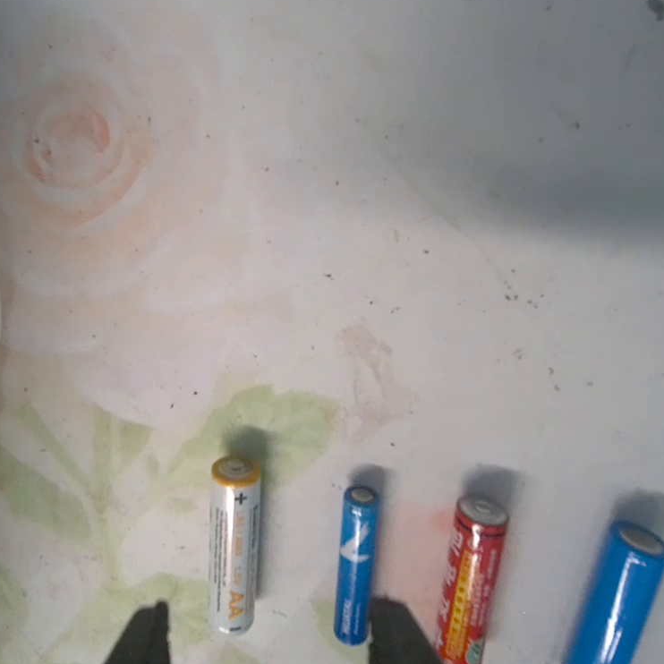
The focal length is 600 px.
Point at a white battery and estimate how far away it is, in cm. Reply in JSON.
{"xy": [237, 491], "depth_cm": 16.9}
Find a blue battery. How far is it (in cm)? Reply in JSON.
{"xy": [636, 554], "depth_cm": 15.1}
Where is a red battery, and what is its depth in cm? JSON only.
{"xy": [481, 517], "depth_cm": 16.0}
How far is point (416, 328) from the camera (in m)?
0.16
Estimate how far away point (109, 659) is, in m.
0.08
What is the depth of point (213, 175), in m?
0.16
